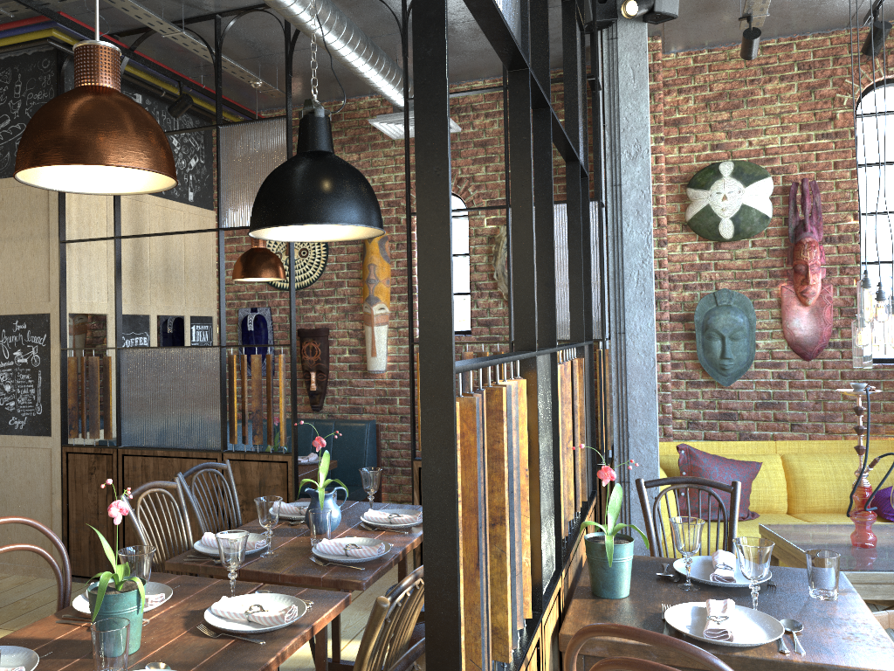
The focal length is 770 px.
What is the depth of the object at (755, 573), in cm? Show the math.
Endpoints: (762, 538), (753, 608)
Actual span: about 18.2 cm
Apparent span = sqrt((762 - 753)^2 + (608 - 538)^2) = 71 px
Distance = focal length * actual span / apparent span = 770 * 18.2 / 71 = 197.4 cm
